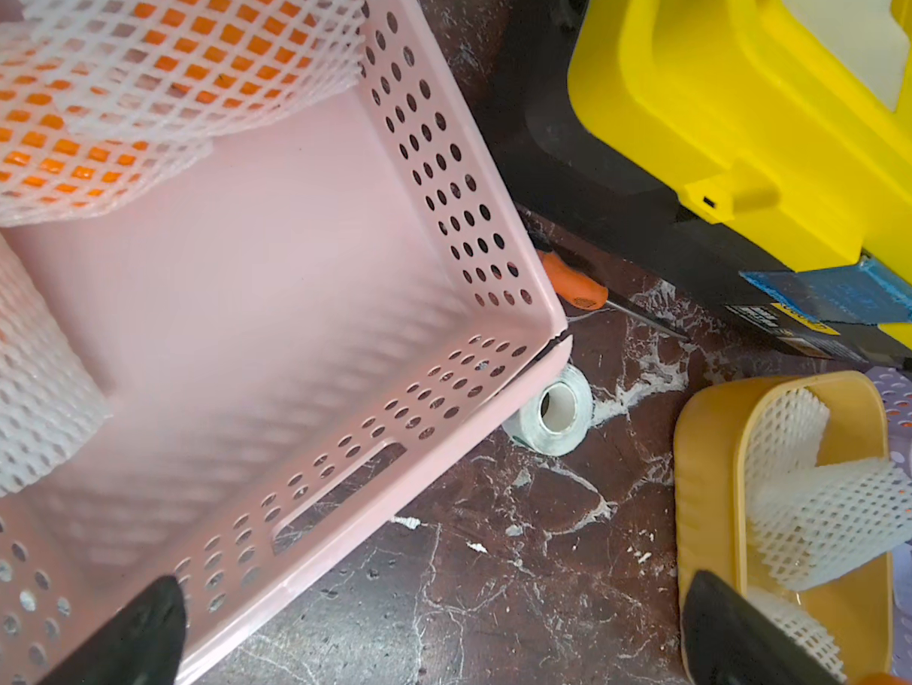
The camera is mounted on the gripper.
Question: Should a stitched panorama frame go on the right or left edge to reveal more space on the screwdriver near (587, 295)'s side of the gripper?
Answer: right

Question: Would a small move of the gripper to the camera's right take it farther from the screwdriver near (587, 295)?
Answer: no

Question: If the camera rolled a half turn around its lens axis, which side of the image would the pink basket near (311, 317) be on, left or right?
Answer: right

